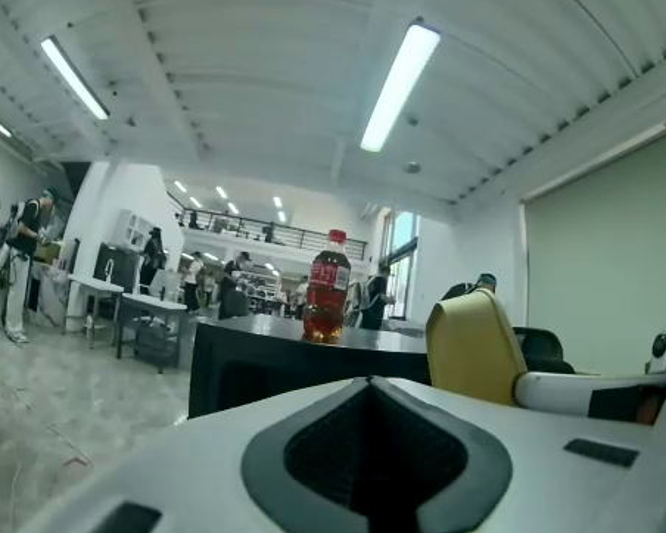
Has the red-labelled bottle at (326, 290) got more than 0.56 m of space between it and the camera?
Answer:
no
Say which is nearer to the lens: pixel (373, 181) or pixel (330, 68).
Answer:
pixel (330, 68)
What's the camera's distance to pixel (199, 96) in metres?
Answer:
1.83 m
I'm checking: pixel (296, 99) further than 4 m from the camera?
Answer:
no
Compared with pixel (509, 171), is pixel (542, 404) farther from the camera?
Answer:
no
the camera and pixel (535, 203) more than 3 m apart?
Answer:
no
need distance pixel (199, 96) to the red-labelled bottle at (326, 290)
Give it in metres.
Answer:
2.75 m
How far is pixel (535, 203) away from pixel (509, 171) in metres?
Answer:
0.49 m
